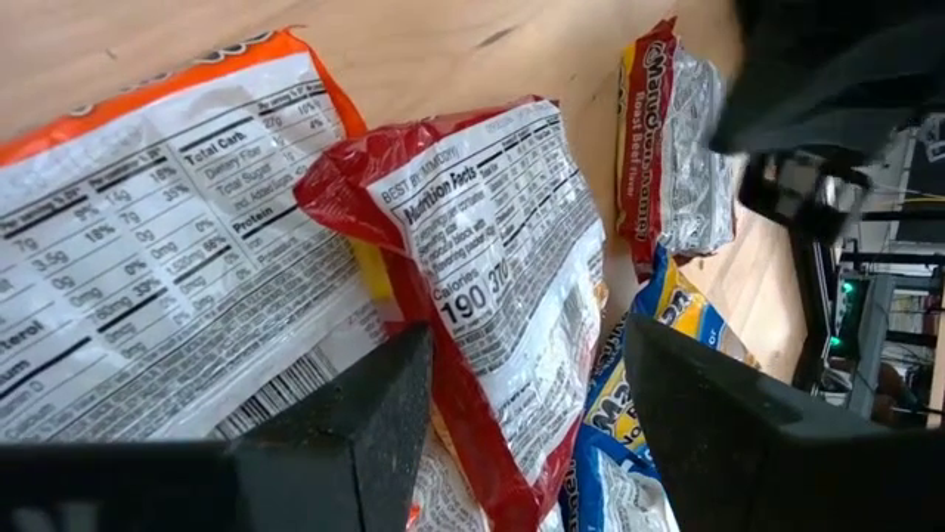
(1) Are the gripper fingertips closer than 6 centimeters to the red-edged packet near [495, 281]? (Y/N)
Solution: Y
